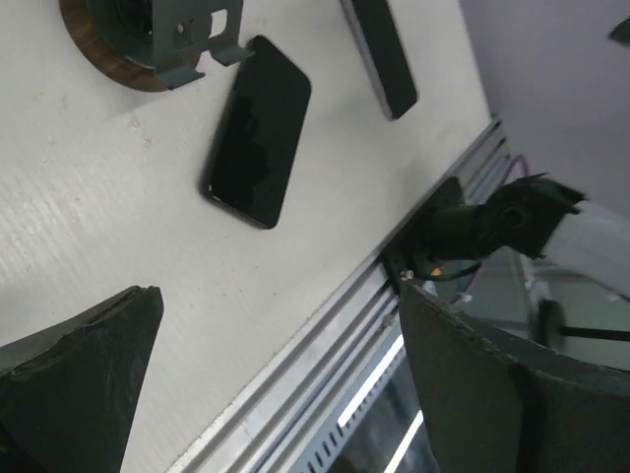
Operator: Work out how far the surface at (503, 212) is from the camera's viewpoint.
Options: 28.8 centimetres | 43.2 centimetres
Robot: 43.2 centimetres
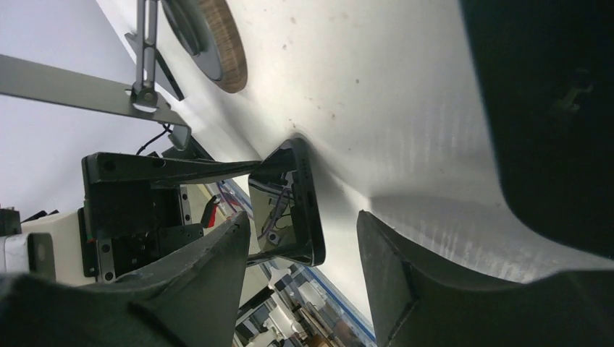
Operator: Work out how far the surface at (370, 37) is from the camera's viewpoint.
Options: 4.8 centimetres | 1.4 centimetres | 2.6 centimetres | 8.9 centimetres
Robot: 8.9 centimetres
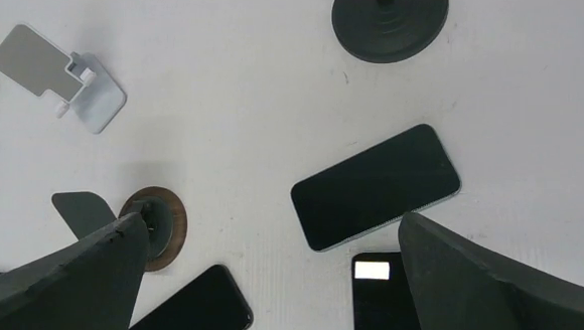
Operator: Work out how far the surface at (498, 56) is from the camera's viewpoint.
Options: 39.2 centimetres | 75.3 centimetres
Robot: 39.2 centimetres
